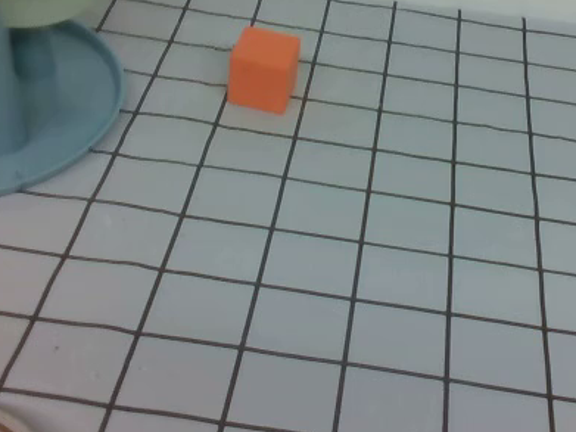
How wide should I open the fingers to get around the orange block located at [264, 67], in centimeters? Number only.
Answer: 4.2
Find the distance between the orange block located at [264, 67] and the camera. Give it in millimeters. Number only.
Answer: 543
